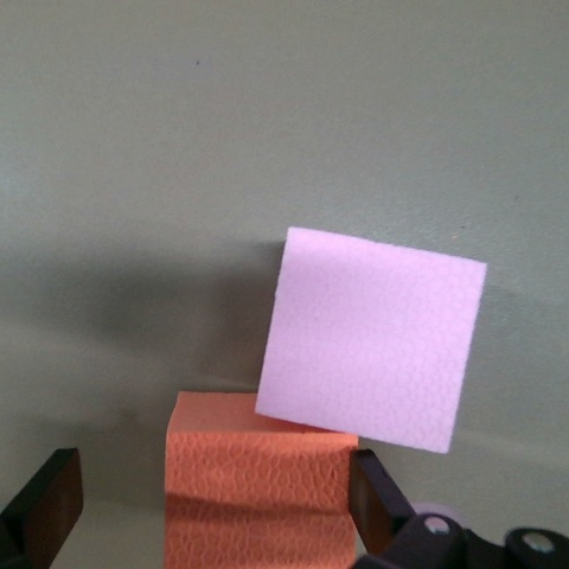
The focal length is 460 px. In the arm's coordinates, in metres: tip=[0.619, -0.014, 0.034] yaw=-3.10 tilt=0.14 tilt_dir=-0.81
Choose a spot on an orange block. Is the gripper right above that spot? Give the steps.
Orange block: at (256, 485)
Where the gripper would land: (216, 453)
Error right in the image ~ 0.016 m
Error up in the image ~ -0.002 m
Image right, in the arm's axes = (cos(yaw), sin(yaw)) = (cos(-3.10), sin(-3.10)) = (-0.999, -0.042)
Image up, in the arm's axes = (-sin(yaw), cos(yaw)) = (0.042, -0.999)
Move = error right * image right + error up * image up = 0.016 * (-0.999, -0.042) + (-0.002) * (0.042, -0.999) = (-0.016, 0.001) m
Goal = tip + move = (0.619, -0.014) + (-0.016, 0.001) = (0.603, -0.013) m
Distance to move = sqrt((-0.016)**2 + 0.001**2) = 0.016 m
Lined up (within 0.02 m)? 0.016 < 0.02, so yes
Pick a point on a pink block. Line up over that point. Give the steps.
Pink block: at (375, 319)
Where the gripper would land: (216, 453)
Error right in the image ~ 0.053 m
Error up in the image ~ 0.049 m
Image right, in the arm's axes = (cos(yaw), sin(yaw)) = (cos(-3.10), sin(-3.10)) = (-0.999, -0.042)
Image up, in the arm's axes = (-sin(yaw), cos(yaw)) = (0.042, -0.999)
Move = error right * image right + error up * image up = 0.053 * (-0.999, -0.042) + 0.049 * (0.042, -0.999) = (-0.051, -0.051) m
Goal = tip + move = (0.619, -0.014) + (-0.051, -0.051) = (0.568, -0.065) m
Distance to move = sqrt((-0.051)**2 + (-0.051)**2) = 0.072 m
Lined up to begin with (within 0.02 m)? 0.072 >= 0.02, so no
